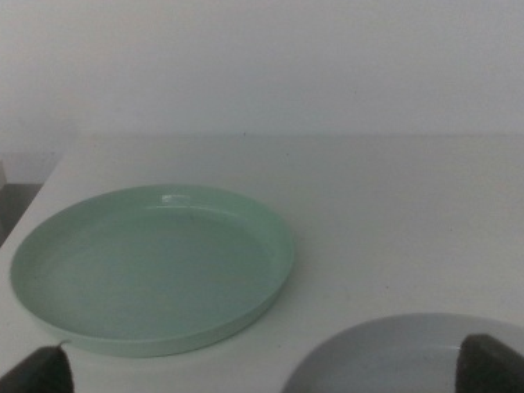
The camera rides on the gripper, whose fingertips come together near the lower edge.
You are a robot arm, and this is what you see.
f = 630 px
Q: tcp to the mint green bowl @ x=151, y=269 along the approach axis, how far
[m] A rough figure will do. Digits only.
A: 0.30
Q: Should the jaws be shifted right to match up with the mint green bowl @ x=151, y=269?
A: no
